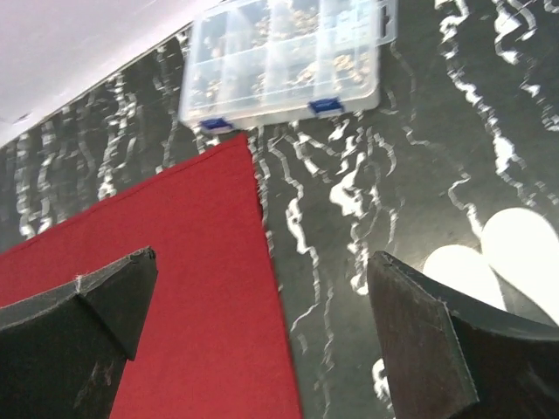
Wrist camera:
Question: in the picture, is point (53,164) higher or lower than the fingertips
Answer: higher

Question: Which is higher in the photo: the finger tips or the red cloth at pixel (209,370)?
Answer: the finger tips

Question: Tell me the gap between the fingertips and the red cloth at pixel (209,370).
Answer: 257 millimeters

